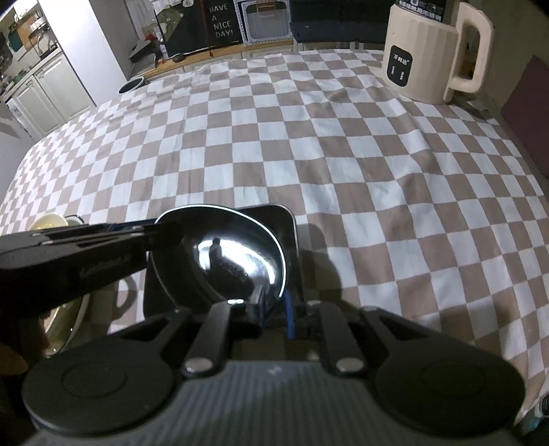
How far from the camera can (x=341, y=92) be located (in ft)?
1.206

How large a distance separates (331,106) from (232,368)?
38.8cm

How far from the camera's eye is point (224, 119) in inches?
14.42

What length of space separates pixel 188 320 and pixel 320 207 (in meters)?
0.216

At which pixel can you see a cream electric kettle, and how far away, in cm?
[425,55], 27.2 cm

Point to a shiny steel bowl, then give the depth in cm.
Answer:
(223, 254), 19.3 cm

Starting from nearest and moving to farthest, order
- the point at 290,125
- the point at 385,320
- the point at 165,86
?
the point at 385,320, the point at 290,125, the point at 165,86

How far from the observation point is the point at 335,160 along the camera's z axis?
0.302 meters

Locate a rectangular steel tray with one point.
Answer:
(290, 233)

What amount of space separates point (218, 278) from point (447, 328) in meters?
0.220

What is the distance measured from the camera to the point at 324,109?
0.351m

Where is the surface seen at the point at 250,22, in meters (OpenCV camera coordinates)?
(-0.178, -1.553, 1.409)

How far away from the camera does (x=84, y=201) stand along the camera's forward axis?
1.089 ft

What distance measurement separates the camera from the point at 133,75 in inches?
65.67

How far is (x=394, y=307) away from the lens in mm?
213

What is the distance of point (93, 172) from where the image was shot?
362 mm

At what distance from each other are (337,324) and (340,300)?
0.156 m

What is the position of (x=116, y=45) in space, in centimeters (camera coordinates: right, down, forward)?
(-130.7, -154.7, 137.4)

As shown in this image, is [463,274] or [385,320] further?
[463,274]

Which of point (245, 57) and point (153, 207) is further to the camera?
point (245, 57)
